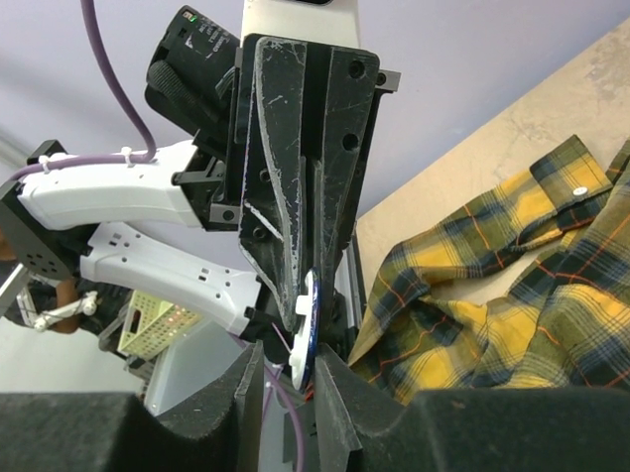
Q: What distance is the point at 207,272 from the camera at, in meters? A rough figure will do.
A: Roughly 0.50 m from the viewpoint.
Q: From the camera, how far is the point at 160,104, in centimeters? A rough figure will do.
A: 29 cm or so.
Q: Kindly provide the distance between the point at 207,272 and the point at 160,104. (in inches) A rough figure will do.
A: About 10 in, straight-line.
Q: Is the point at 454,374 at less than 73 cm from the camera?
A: yes
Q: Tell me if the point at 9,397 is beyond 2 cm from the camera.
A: yes
